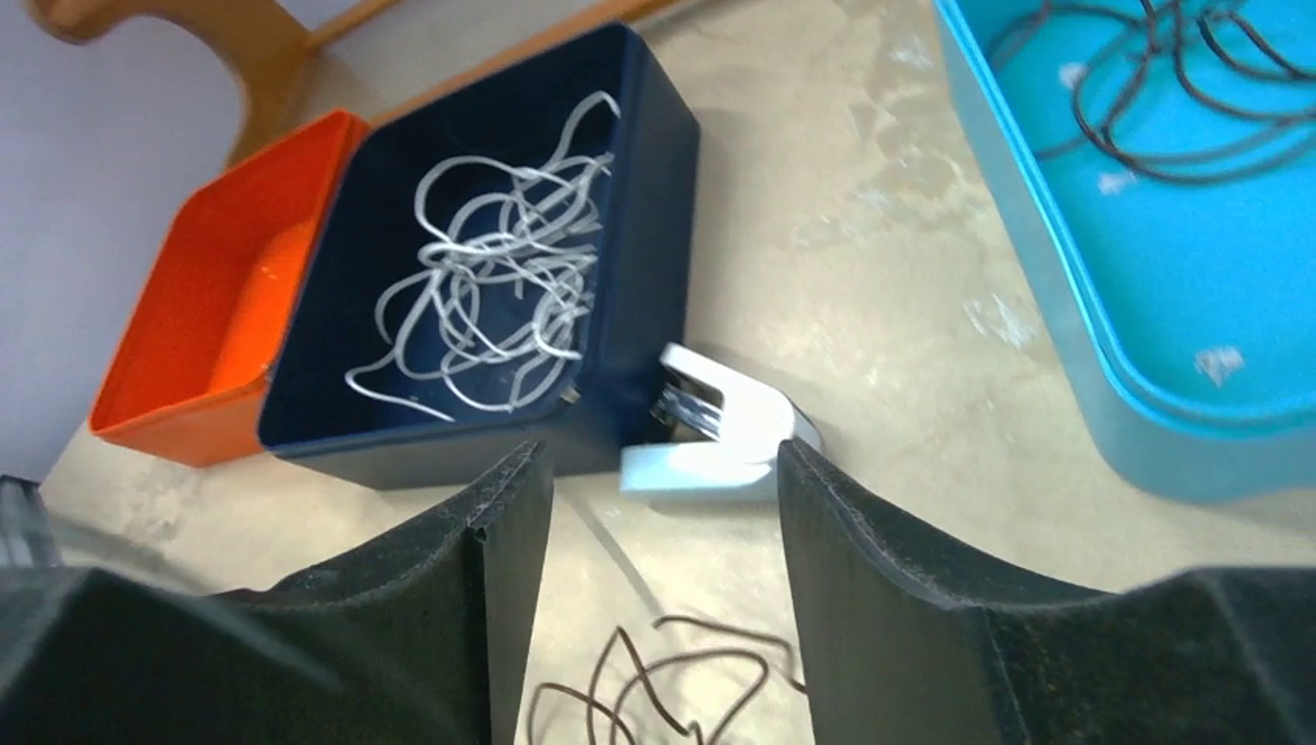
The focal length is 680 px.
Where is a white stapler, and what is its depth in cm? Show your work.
Pixel: (719, 469)
Edge pixels: (700, 501), (750, 379)
Size in pixels = sqrt((750 - 700)^2 + (501 - 379)^2) = 132 px
True size ≈ 4.4 cm
Depth = focal length * true size / size in pixels = 680 * 4.4 / 132 = 22.7 cm
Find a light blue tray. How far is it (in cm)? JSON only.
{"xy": [1167, 264], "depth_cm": 19.6}
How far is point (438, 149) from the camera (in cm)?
36.9
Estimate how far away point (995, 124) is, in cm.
18.6
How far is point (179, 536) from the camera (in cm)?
40.7
